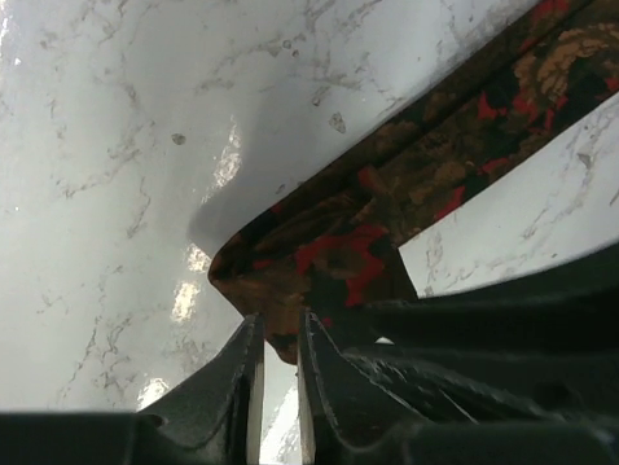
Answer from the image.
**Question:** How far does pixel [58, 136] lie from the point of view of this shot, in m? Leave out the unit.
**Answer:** 0.199

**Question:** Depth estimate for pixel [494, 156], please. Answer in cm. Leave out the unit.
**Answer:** 27.2

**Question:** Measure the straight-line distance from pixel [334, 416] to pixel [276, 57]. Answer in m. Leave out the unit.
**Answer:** 0.178

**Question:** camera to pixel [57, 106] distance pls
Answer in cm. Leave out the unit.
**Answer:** 19.4

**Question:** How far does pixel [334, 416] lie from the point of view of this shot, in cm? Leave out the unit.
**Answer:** 7.5

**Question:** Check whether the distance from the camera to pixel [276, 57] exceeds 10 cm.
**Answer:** Yes.

